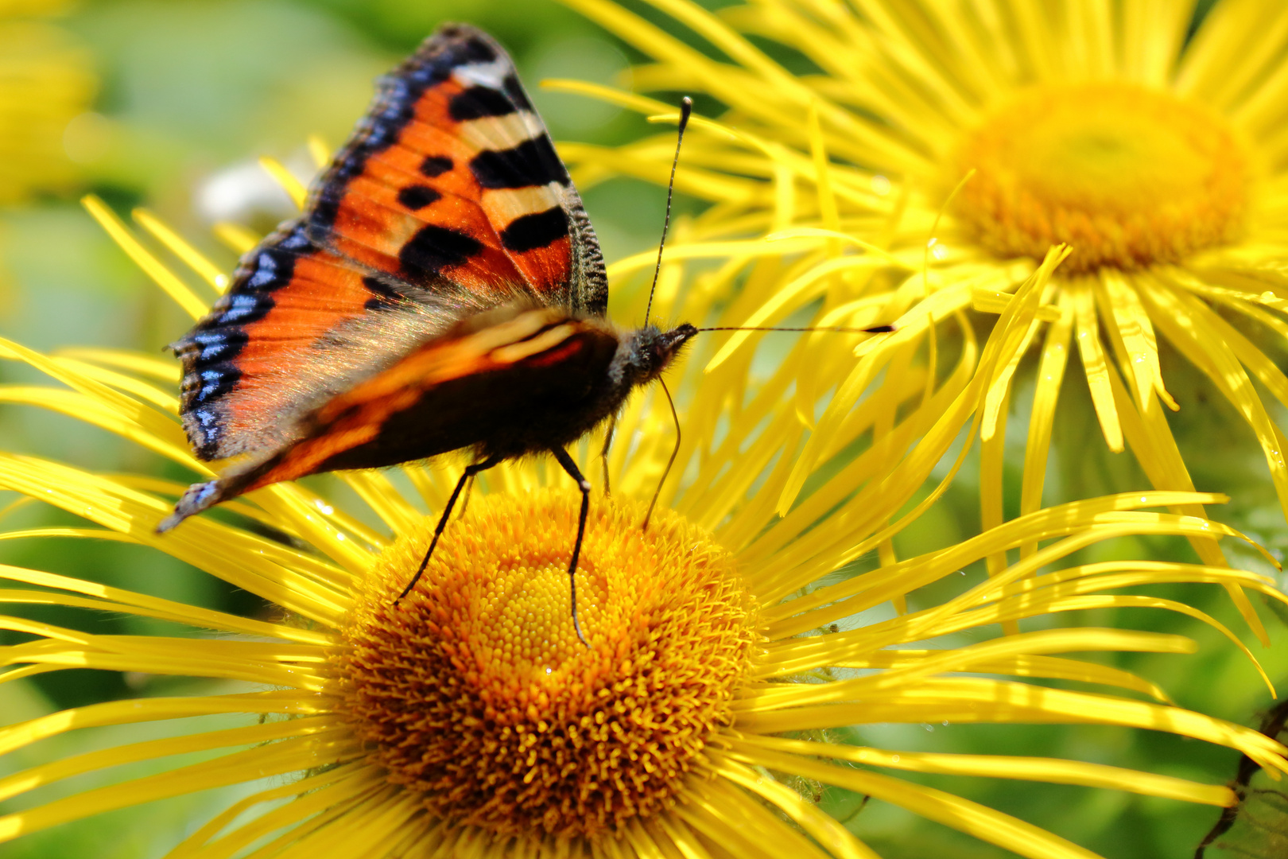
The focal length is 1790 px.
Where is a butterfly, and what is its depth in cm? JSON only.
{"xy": [420, 303], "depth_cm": 10.4}
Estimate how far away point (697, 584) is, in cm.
9.7
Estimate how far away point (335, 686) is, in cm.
9.6
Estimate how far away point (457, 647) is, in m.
0.09
